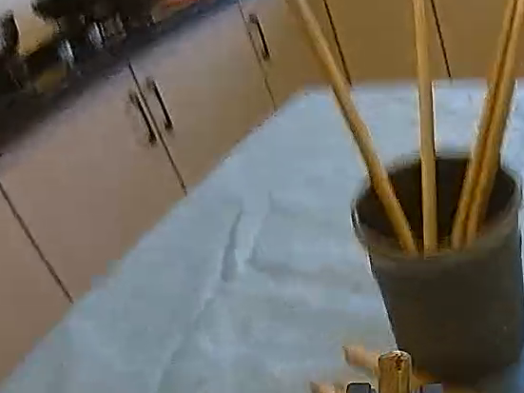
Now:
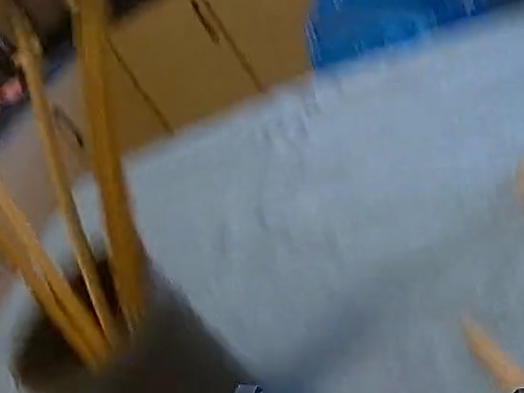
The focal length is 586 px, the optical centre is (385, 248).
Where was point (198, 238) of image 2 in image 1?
hidden
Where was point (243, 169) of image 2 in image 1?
hidden
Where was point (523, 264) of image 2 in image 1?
out of view
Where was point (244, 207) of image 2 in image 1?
hidden
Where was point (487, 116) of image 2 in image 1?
out of view
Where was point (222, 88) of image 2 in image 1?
[411, 51]
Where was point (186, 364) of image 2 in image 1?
[515, 272]
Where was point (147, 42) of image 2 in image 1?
out of view
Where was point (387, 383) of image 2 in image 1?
out of view
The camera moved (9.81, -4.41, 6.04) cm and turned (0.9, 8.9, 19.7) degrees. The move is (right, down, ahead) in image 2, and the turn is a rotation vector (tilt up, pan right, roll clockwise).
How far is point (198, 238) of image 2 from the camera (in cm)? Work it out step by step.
Match in image 1: hidden, so can't triangulate
Estimated depth ≈ 41.7 cm
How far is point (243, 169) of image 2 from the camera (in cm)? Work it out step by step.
Match in image 1: hidden, so can't triangulate
Estimated depth ≈ 46.2 cm
